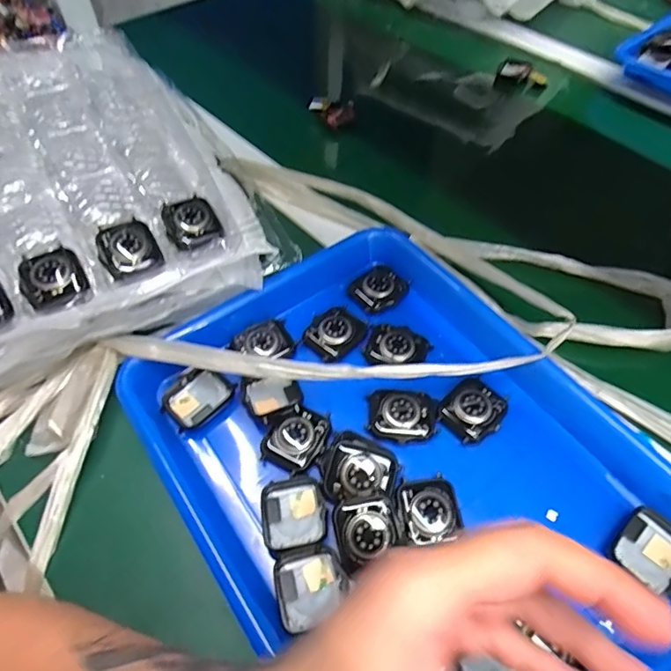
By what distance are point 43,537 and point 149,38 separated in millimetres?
782

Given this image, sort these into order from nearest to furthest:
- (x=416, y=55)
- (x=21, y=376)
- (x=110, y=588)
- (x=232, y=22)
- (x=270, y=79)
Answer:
(x=110, y=588)
(x=21, y=376)
(x=416, y=55)
(x=232, y=22)
(x=270, y=79)

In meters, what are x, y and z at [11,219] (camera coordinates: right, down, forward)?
(-0.233, -0.083, 0.360)

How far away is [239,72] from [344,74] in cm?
24.2

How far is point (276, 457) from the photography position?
0.326m

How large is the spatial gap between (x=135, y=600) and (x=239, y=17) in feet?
3.330

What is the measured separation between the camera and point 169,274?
13.37 inches

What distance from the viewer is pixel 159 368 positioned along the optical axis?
354 millimetres

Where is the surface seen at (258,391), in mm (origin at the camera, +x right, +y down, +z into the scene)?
(-55, 40, 355)

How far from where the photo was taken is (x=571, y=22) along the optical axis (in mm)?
725

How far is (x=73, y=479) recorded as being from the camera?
319mm

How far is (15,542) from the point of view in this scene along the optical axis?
323mm

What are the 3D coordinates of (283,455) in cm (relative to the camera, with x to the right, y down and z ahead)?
(-3.3, 7.8, 32.4)

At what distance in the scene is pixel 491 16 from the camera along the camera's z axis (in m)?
0.662

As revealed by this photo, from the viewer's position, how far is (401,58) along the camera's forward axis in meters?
0.734

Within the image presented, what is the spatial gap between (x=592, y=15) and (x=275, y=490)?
797 mm

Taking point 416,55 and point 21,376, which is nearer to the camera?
point 21,376

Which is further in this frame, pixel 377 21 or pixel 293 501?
pixel 377 21

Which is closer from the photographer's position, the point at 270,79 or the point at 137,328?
the point at 137,328

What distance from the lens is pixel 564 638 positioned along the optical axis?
7.15 inches

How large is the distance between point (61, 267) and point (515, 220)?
83.8 centimetres

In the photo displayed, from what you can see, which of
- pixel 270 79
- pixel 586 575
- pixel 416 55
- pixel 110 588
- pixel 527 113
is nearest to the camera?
pixel 586 575

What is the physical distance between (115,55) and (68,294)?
263mm
